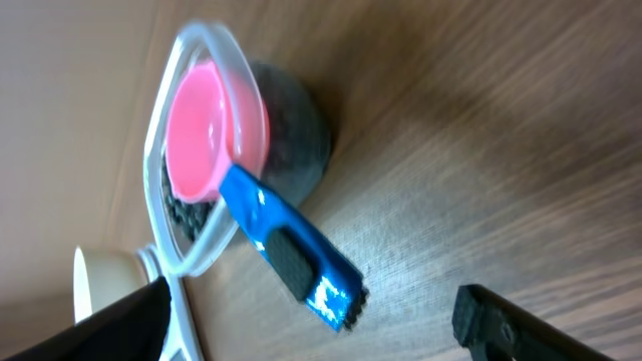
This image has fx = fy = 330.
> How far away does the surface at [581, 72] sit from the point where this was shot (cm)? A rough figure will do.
about 11 cm
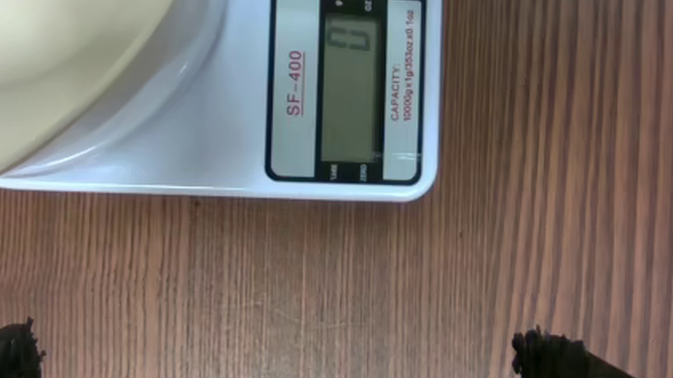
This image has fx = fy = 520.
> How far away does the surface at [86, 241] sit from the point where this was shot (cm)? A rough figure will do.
about 19 cm
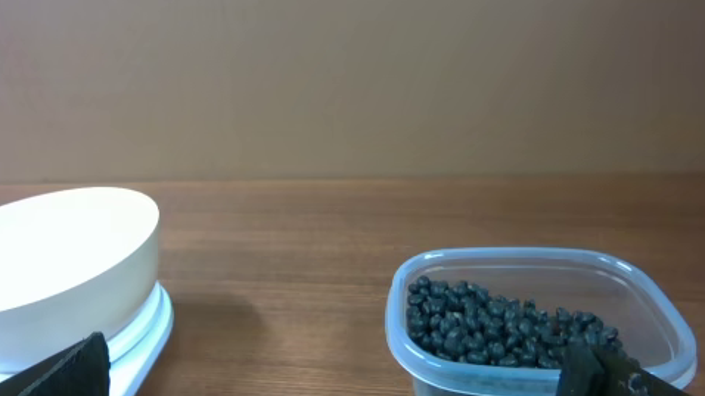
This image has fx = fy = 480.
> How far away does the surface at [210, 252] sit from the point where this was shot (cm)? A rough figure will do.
about 49 cm
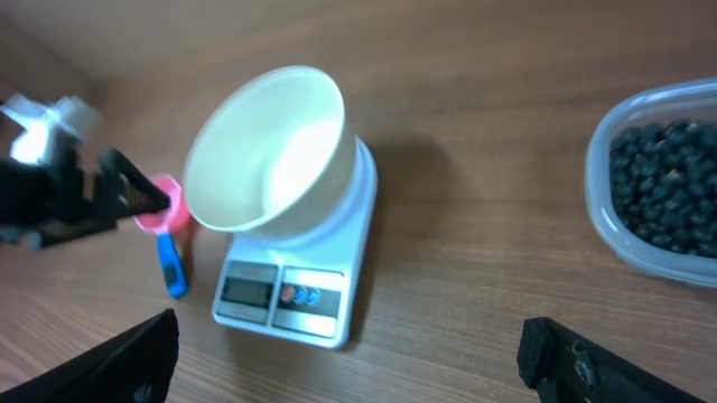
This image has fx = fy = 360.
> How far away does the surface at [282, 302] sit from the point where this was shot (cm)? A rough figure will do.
about 33 cm
